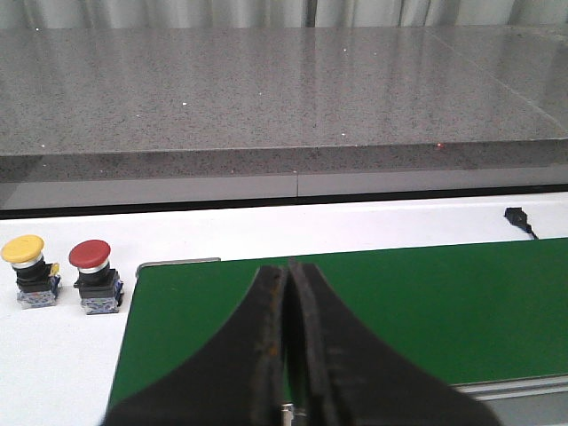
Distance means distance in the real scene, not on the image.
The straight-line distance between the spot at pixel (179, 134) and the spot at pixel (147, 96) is 156 mm.
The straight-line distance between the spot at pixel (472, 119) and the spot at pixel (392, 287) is 357 mm.
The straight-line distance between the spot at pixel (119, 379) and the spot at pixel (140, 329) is 45 mm.
